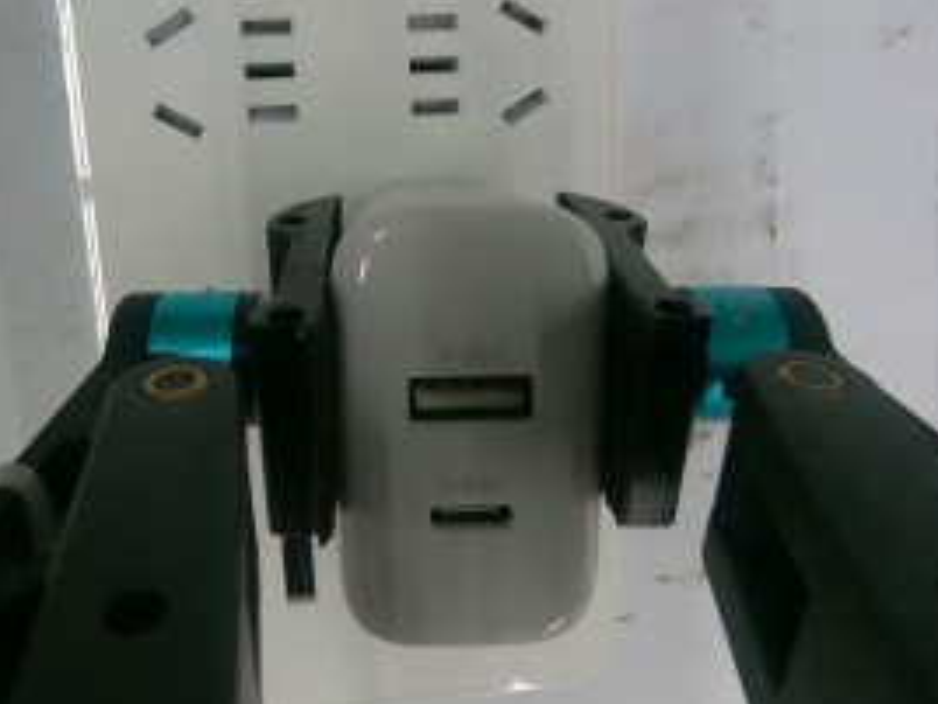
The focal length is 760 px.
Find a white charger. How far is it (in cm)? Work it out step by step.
Position in the image: (467, 267)
Opposite edges: (344, 416), (596, 416)
Size in the image = 596 − 344 = 252 px
Real size ≈ 2.3 cm
Depth = focal length × real size ÷ size in the image = 760 × 2.3 ÷ 252 = 6.9 cm
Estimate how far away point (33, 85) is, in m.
0.14
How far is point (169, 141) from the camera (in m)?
0.12
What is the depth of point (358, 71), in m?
0.12
